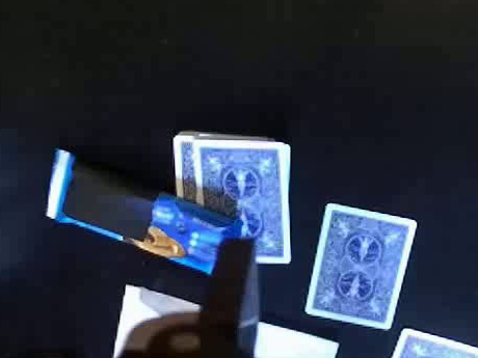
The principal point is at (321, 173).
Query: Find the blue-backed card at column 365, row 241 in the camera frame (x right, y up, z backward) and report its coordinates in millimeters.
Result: (31, -46, -537)
